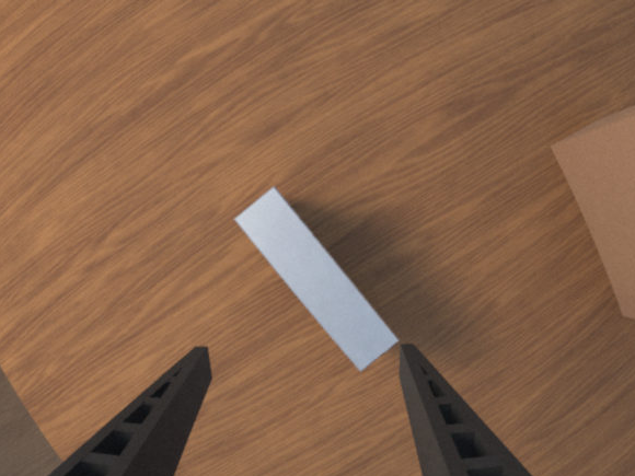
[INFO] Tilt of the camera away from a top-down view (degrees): 0°
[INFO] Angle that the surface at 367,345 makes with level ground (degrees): 0°
